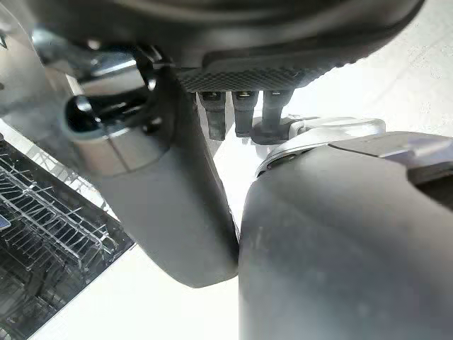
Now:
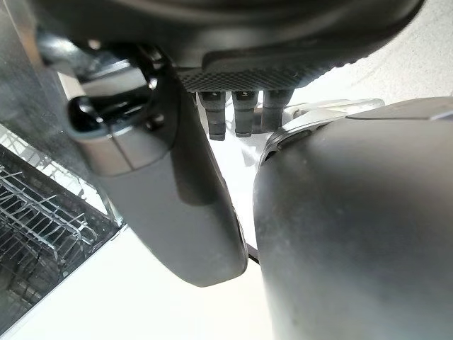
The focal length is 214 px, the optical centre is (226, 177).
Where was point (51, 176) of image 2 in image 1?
[77, 189]
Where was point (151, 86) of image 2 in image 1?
moved
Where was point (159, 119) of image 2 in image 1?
on the gripper
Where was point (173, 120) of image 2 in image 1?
on the gripper
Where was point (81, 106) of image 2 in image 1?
on the gripper
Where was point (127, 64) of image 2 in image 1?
moved
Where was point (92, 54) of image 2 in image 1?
on the gripper
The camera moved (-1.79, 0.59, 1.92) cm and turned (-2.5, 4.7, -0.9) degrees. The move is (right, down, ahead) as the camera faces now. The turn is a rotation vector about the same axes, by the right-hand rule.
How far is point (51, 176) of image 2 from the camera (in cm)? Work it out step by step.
Match in image 1: (77, 189)
Lens distortion: small
With the camera's turn undone = (77, 189) rotated by (2.5, -4.7, 0.9) degrees = (49, 177)
Shift in x = 49 − 51 = -2 px, too small to triangulate
Estimated depth ≈ 54.4 cm
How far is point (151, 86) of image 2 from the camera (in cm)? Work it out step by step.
Match in image 1: it moved, so can't triangulate
Estimated depth ≈ 4.5 cm
